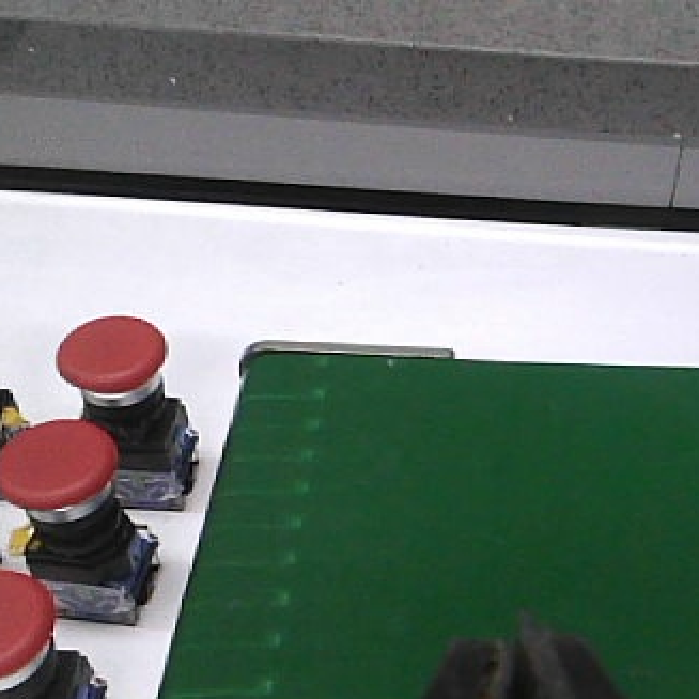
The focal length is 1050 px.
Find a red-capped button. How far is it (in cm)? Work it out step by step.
Location: (110, 353)
Edges: (58, 354), (165, 354)
Size in the image = 165 - 58 = 107 px
True size ≈ 3.7 cm
Depth = focal length * true size / size in the image = 1050 * 3.7 / 107 = 36.3 cm
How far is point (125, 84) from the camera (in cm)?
51.8
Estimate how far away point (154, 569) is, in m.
0.40
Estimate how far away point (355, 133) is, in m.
0.54
